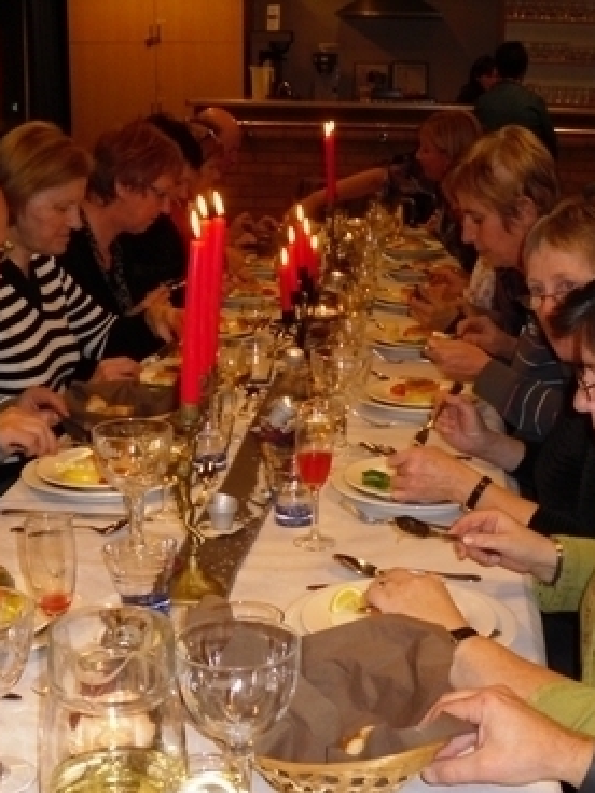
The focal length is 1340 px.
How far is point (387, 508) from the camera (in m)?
1.988
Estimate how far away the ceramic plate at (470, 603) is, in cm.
150.1
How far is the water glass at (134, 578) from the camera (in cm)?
160.5
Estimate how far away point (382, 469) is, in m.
1.954
